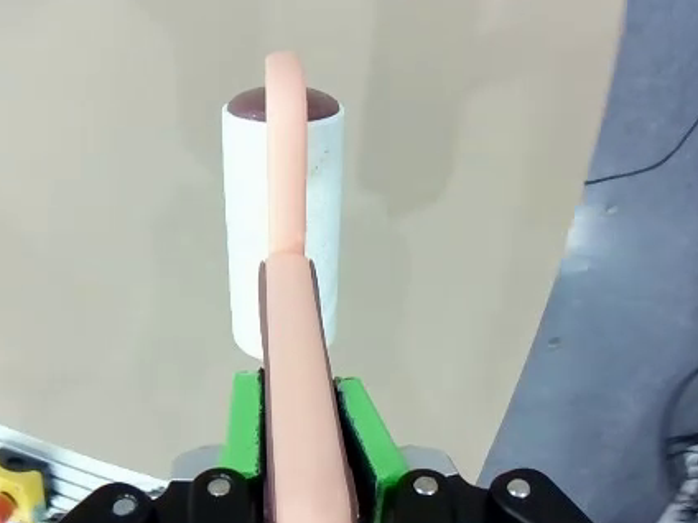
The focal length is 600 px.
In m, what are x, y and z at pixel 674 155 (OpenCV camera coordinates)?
(0.703, -0.229, 1.147)

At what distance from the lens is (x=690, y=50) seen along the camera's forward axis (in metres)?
1.062

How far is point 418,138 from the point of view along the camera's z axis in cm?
33.9

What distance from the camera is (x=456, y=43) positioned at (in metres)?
0.317

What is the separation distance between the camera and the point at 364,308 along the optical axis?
1.246ft

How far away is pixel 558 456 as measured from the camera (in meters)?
1.453

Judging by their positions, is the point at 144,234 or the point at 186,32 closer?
the point at 186,32

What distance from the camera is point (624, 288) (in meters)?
1.269

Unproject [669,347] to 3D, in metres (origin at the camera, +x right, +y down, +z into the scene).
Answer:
(0.788, 0.208, 1.313)

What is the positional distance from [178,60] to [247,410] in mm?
266

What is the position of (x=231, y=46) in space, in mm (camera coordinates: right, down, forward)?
(-68, -126, 329)

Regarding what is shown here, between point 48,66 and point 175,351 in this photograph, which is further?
point 175,351

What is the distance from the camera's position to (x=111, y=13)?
1.074ft

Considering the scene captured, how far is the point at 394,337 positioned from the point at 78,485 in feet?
1.718

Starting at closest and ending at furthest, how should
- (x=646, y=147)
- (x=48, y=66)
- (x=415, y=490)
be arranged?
(x=415, y=490) → (x=48, y=66) → (x=646, y=147)

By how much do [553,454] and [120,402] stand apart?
4.305ft

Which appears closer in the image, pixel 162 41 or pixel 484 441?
pixel 162 41

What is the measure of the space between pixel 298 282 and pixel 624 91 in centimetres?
116.1

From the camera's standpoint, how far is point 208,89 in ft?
1.114

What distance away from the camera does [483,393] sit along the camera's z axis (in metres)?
0.395

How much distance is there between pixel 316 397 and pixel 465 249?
0.797 ft

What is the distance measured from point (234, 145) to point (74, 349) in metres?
0.297

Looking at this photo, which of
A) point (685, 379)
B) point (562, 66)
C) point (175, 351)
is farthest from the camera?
point (685, 379)
